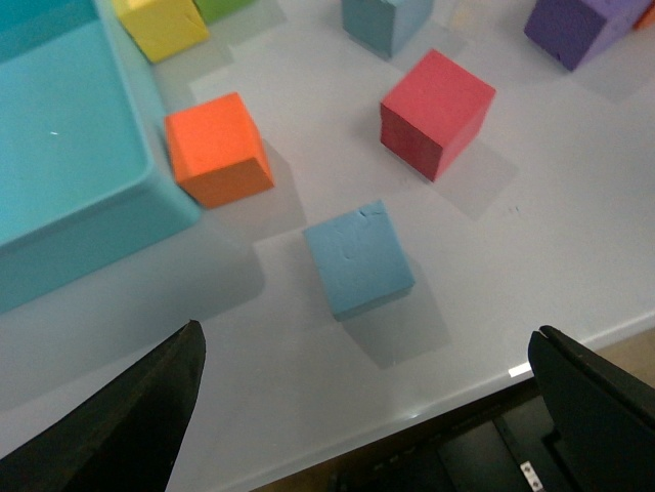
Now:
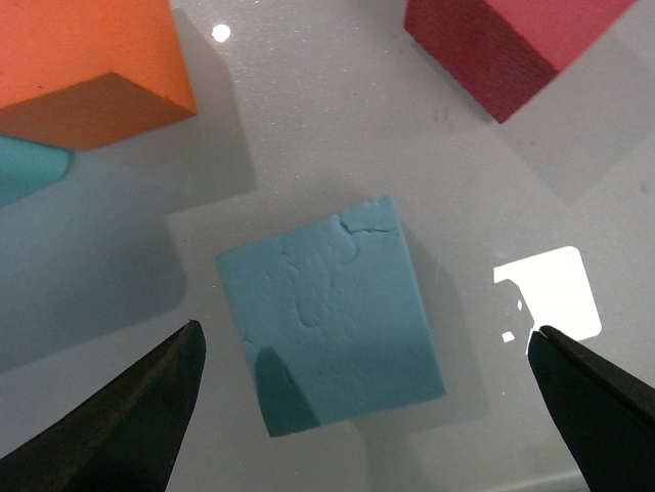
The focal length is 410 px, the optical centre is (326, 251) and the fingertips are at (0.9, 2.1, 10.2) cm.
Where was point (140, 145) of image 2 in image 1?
[241, 205]
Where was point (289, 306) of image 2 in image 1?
[339, 250]
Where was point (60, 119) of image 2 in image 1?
[217, 183]
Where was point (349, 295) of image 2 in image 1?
[366, 242]
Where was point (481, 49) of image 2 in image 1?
[415, 145]
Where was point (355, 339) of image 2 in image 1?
[370, 262]
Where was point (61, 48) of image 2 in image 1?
[231, 148]
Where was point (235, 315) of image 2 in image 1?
[314, 257]
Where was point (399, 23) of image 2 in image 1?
[378, 139]
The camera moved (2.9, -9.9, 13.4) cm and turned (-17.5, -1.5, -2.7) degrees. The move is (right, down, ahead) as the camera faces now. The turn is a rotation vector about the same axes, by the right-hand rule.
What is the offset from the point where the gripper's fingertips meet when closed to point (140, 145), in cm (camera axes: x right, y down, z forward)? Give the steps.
Same point in image 1: (241, 205)
Lens distortion: small
Without the rotation = (241, 205) rotated by (17.5, 1.5, 2.7) degrees = (251, 66)
Shift in x = 251 - 140 = 111 px
Pixels from centre = 251 - 326 = -75 px
Depth = (focal length * move right - pixels from centre * move ahead) / shift = (410 * 2.9 - (-75) * 13.4) / 111 = (1189 - (-1005)) / 111 = 2194 / 111 = 19.8 cm
Right of the camera = (x - centre x) * depth / focal length = (140 - 326) * 19.8 / 410 = -9.0 cm
Down from the camera = (y - centre y) * depth / focal length = (145 - 251) * 19.8 / 410 = -5.1 cm
From the fingertips = (right, down, depth) - fingertips = (-9.0, -5.1, 19.8) - (0.9, 2.1, 10.2) = (-9.9, -7.2, 9.6) cm
Is that point where the fingertips would close? no
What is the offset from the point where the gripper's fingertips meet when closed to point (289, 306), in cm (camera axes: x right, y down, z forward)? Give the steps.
Same point in image 1: (339, 250)
Lens distortion: small
Without the rotation = (339, 250) rotated by (17.5, 1.5, 2.7) degrees = (354, 122)
Shift in y = 122 - 306 = -184 px
Pixels from centre = 122 - 251 = -129 px
Depth = (focal length * move down - pixels from centre * move ahead) / shift = (410 * (-9.9) - (-129) * 13.4) / (-184) = (-4059 - (-1728.6)) / (-184) = -2330.4 / (-184) = 12.7 cm
Right of the camera = (x - centre x) * depth / focal length = (289 - 326) * 12.7 / 410 = -1.1 cm
Down from the camera = (y - centre y) * depth / focal length = (306 - 251) * 12.7 / 410 = 1.7 cm
From the fingertips = (right, down, depth) - fingertips = (-1.1, 1.7, 12.7) - (0.9, 2.1, 10.2) = (-2.0, -0.4, 2.5) cm
Is that point where the fingertips would close? no
